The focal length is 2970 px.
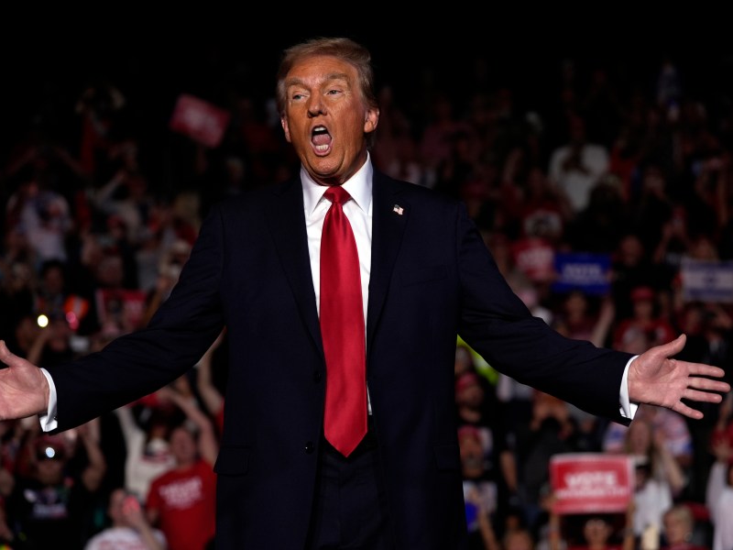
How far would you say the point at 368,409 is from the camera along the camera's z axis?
19.3 ft

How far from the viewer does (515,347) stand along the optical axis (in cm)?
615

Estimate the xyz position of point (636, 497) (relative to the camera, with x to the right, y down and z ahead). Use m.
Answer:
(1.44, 1.19, 15.87)

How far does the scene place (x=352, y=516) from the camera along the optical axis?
227 inches

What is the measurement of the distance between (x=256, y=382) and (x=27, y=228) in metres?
13.7

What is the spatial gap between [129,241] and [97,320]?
196 centimetres

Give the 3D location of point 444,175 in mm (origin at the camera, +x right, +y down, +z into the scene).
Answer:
(591, -750, 22404)

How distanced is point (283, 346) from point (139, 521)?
8.92 meters

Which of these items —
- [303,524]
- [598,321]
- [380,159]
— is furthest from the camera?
[380,159]

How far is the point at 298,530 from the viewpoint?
5.75 m

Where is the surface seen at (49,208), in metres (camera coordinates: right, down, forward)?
(-2.11, -0.44, 19.70)

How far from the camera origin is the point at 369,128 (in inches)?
251

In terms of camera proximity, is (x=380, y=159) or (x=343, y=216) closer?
(x=343, y=216)

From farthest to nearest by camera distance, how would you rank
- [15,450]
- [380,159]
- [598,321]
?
1. [380,159]
2. [598,321]
3. [15,450]

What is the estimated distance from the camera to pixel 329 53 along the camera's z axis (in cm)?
624

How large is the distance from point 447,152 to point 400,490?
57.4ft

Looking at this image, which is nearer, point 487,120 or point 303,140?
point 303,140

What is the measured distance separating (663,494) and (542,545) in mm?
749

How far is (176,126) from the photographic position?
2212 cm

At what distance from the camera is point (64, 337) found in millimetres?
16924

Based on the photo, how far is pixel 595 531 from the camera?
15404mm

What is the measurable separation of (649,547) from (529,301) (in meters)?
3.83
